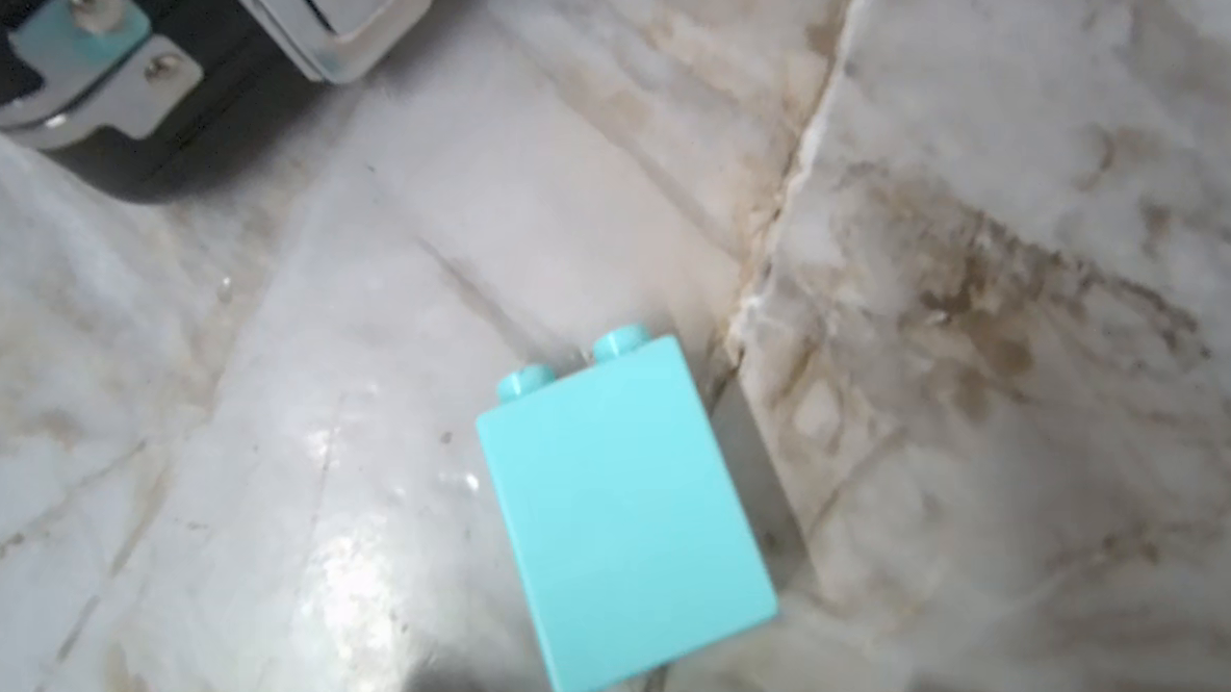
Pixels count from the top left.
- Any idea how wide the light blue lego brick @ 634,544 is?
- ~1.2 inches
